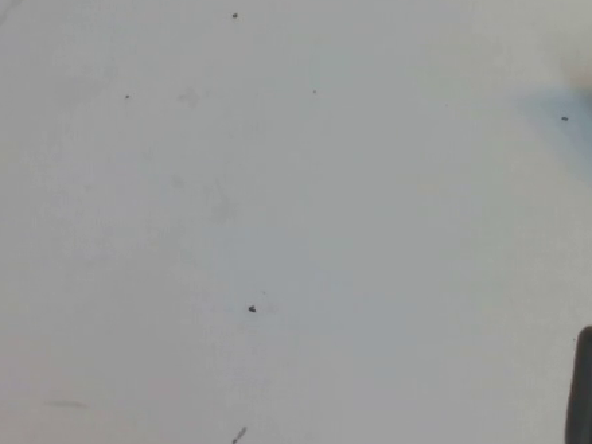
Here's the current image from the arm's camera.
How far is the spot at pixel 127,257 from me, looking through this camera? It's roughly 14 in from the lens.
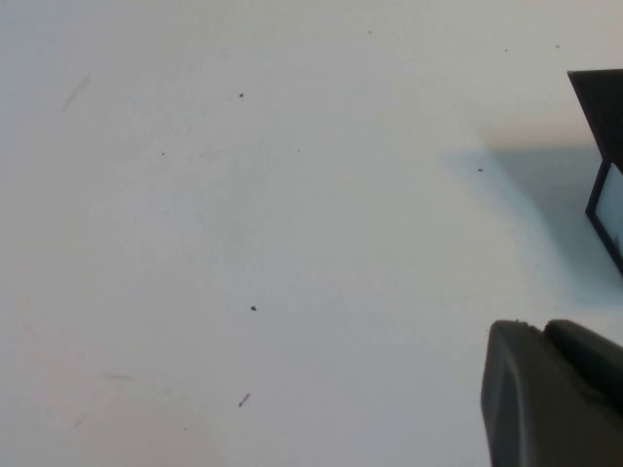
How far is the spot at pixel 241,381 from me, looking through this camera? It's roughly 11 in from the lens.
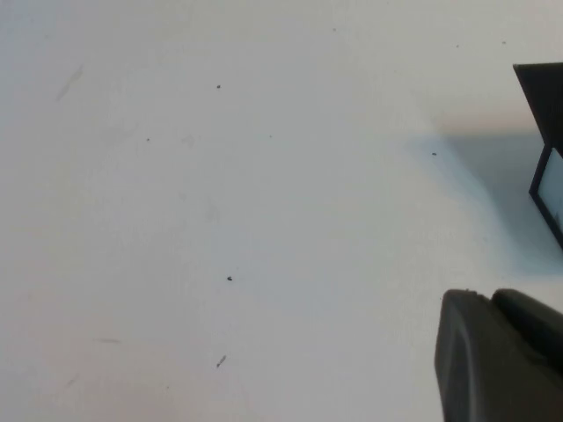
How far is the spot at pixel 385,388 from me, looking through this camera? It's roughly 10 in from the lens.
